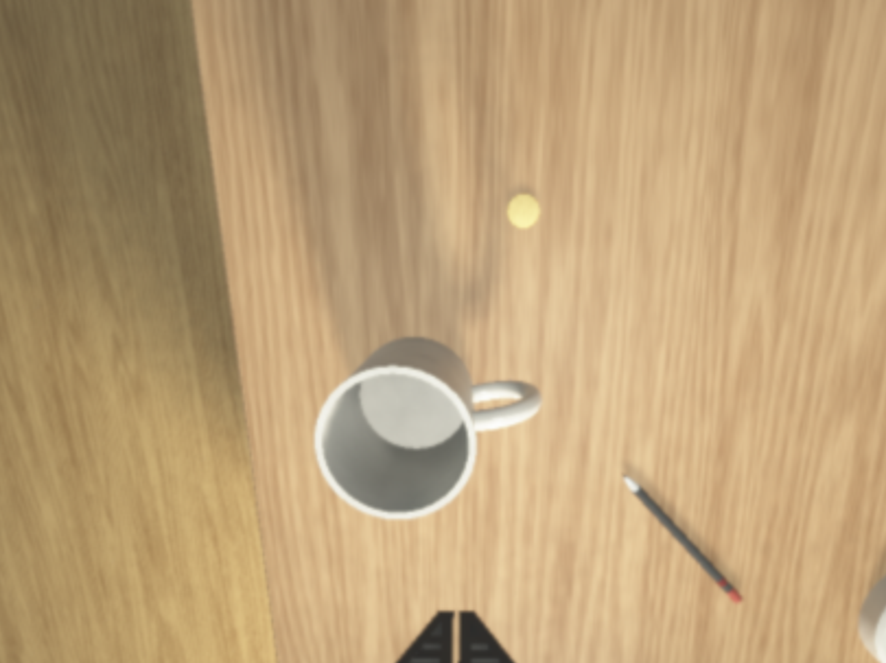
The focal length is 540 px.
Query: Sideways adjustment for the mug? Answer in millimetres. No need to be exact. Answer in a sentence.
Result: The left/right gap between the gripper fingers and the mug measures 31mm left.
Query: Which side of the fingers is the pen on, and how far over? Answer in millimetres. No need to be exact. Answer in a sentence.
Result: Lining my fingers up with the pen takes a sideways move of 151mm right.
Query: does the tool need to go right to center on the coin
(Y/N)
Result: Y.
